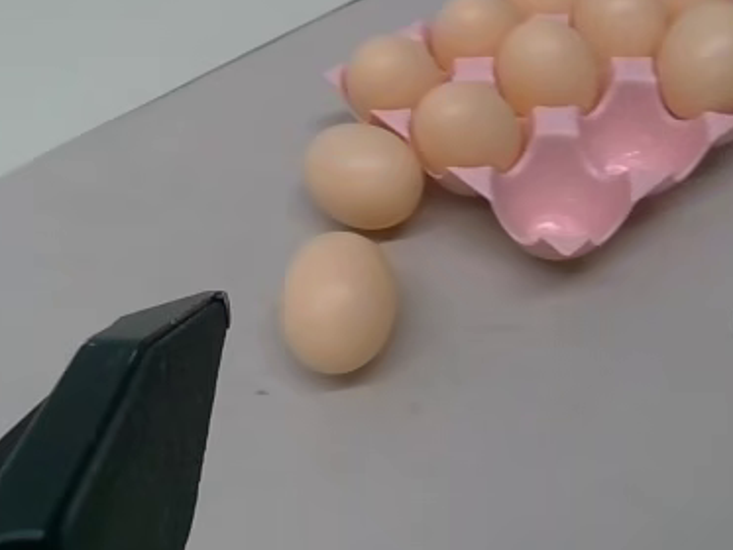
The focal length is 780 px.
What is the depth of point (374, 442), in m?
0.24
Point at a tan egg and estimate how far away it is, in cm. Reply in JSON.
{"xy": [543, 65], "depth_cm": 29.7}
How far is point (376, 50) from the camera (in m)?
0.30
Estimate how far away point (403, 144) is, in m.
0.29
